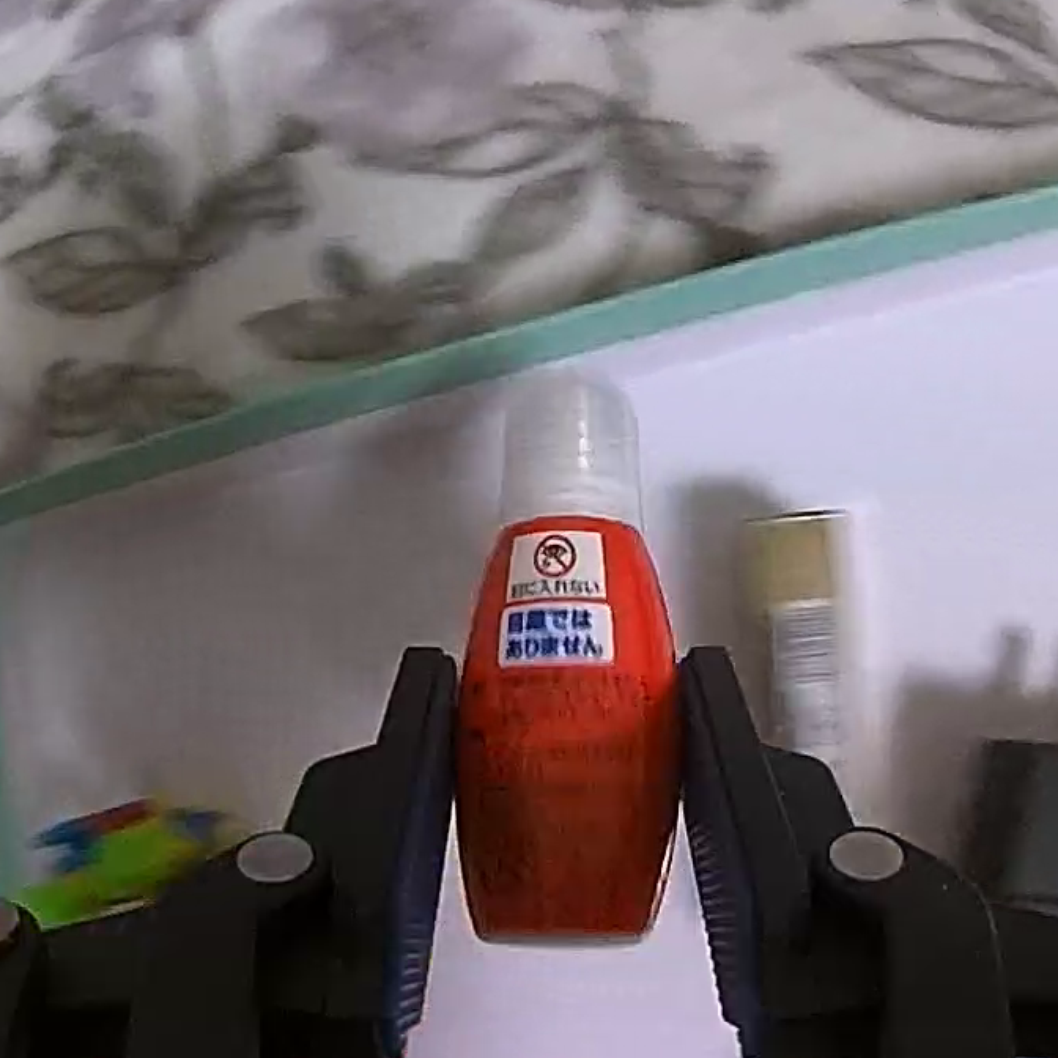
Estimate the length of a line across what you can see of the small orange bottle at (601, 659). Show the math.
True size ≈ 2.5 cm
Opposite edges: (463, 659), (677, 659)
Size in pixels = 677 - 463 = 214 px
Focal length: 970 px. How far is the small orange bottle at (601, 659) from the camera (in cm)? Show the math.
Depth = focal length · true size / size in pixels = 970 · 2.5 / 214 = 11.3 cm
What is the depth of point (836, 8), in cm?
20.0
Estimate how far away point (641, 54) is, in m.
0.206
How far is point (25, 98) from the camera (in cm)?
24.8
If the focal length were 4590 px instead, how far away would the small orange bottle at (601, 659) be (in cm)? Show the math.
Depth = focal length · true size / size in pixels = 4590 · 2.5 / 214 = 53.6 cm
